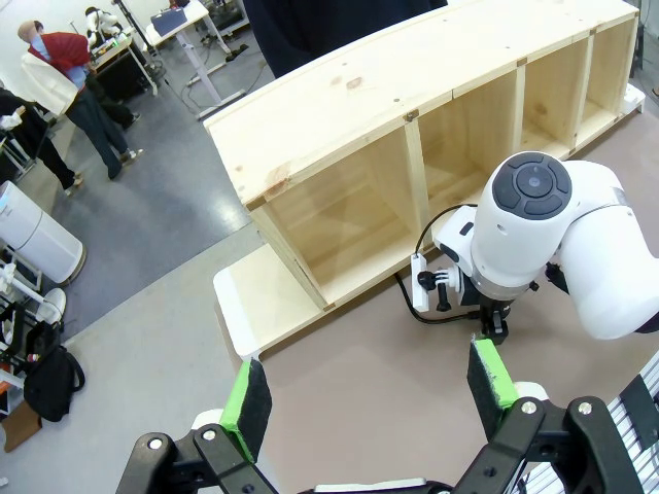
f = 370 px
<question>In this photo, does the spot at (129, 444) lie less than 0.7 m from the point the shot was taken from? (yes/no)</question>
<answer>No.</answer>
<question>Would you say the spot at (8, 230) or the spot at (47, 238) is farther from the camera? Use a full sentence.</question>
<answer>Of the spot at (8, 230) and the spot at (47, 238), the one with the larger depth is the spot at (47, 238).</answer>
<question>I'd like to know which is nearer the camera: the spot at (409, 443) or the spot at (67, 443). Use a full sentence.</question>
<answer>In this photo, of the spot at (409, 443) and the spot at (67, 443), the one closer to the camera is the spot at (409, 443).</answer>
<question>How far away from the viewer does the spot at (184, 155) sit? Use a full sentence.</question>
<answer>The spot at (184, 155) has a depth from the camera of 2.48 m.</answer>
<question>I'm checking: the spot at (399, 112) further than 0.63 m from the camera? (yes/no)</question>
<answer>No.</answer>
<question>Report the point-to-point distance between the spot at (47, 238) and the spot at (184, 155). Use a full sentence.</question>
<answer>The actual distance between the spot at (47, 238) and the spot at (184, 155) is close to 1.13 m.</answer>
